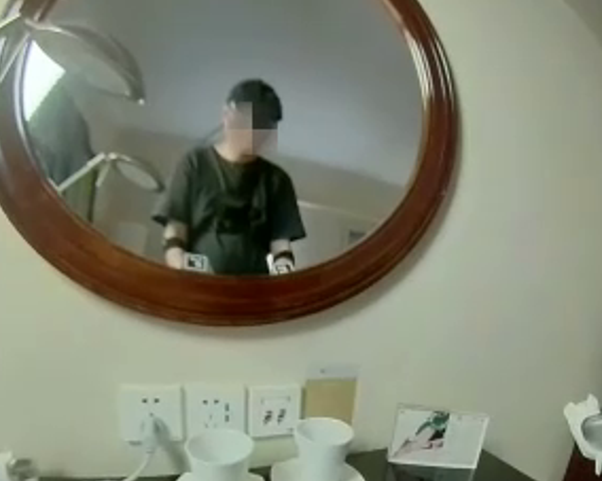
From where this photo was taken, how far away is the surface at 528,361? 68.6 cm.
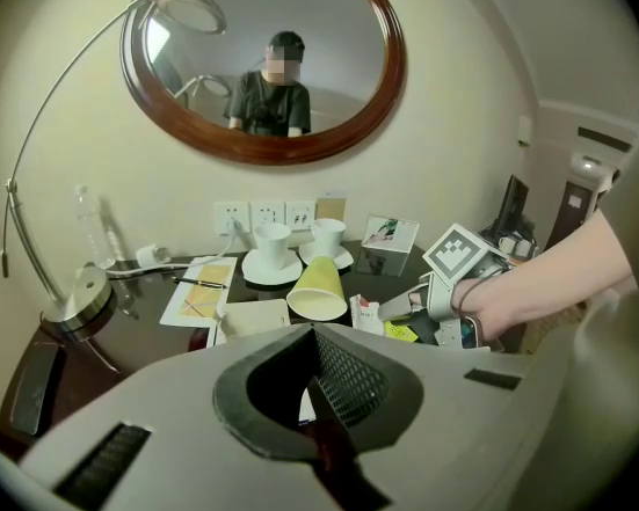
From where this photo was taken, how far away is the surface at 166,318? 24.7 cm.
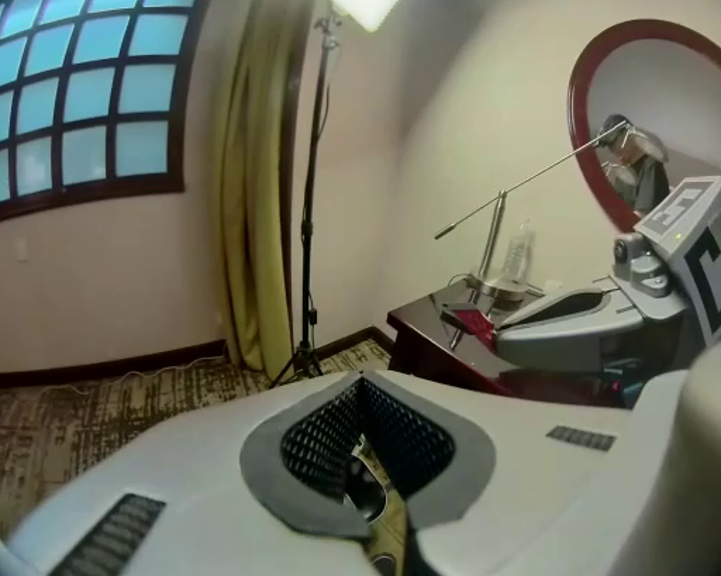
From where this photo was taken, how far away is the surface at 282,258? 80.8 cm.
